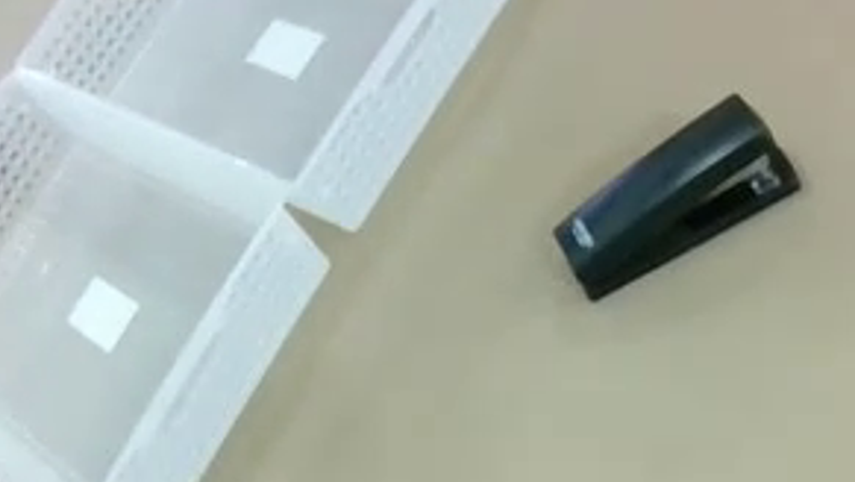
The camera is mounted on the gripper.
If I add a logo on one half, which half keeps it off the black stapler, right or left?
left
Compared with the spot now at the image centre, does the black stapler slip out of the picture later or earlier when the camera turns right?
later
